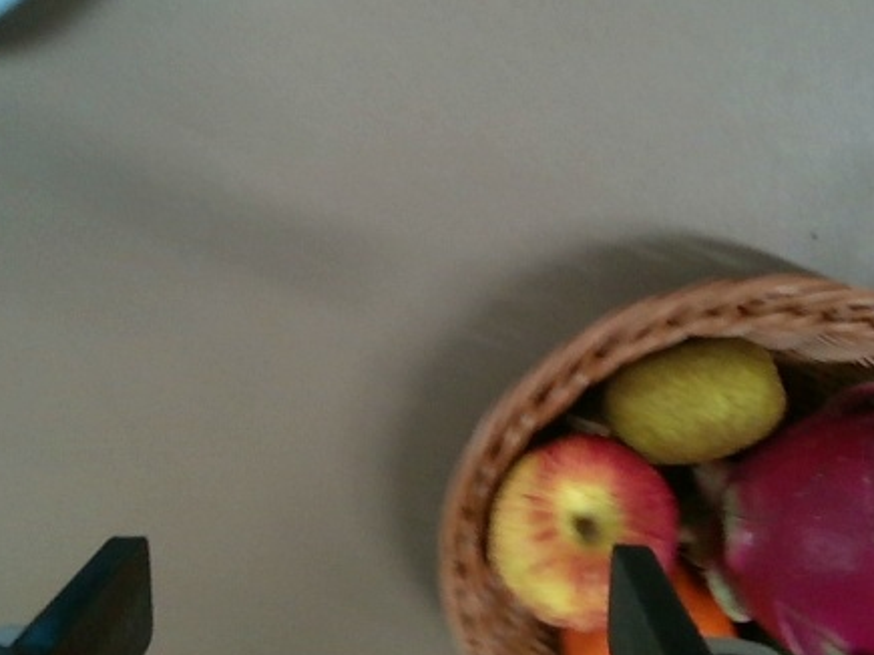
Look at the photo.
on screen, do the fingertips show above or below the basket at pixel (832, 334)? Below.
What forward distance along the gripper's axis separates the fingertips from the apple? 125 mm.
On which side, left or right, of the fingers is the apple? Right.
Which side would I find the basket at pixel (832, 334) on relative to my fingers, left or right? Right.
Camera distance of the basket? 290 mm.
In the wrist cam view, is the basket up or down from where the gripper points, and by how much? Up 36 mm.
